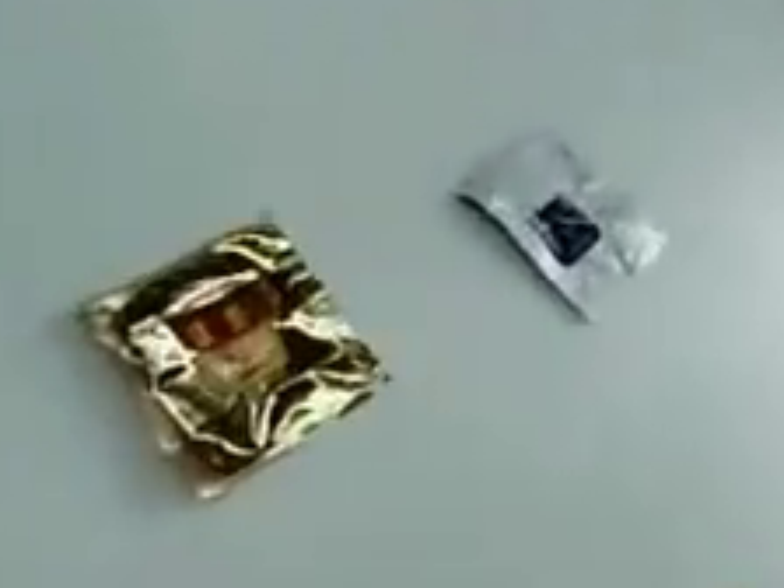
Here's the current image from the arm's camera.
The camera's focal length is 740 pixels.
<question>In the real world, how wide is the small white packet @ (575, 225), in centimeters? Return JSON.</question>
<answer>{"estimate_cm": 6.3}</answer>
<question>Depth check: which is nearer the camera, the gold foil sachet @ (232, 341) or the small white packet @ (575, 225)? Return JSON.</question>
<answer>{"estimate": "gold foil sachet"}</answer>
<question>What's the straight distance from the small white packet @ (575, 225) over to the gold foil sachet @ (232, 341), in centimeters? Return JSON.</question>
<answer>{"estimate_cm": 12.7}</answer>
